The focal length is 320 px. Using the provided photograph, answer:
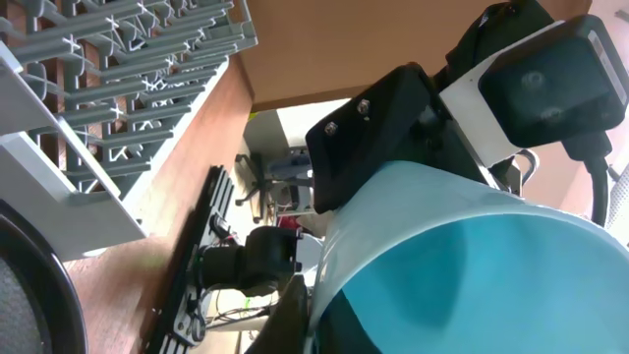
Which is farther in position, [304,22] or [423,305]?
[304,22]

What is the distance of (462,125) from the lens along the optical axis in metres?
0.17

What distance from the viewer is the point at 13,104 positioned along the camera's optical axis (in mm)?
186

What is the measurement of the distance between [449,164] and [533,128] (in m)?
0.04

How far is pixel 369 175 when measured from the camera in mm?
123

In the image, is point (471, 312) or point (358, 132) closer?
point (471, 312)

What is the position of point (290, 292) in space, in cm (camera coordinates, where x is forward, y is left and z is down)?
(7.9, 0.6, 2.8)

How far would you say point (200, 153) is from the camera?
21.64 inches

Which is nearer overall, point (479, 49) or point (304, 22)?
point (479, 49)

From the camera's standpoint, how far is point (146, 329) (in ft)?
1.24

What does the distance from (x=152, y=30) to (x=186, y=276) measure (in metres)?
0.33

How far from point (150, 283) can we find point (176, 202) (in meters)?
0.12

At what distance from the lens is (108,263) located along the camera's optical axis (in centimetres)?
33.8

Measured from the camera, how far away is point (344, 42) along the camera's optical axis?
2.452 ft

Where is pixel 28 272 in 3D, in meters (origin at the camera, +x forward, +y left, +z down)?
(0.251, 0.228, 0.075)

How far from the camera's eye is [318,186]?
0.458 ft

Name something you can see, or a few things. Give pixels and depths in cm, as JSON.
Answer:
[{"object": "cup", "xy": [472, 265], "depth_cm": 12.7}]

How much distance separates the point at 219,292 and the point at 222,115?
1.141ft
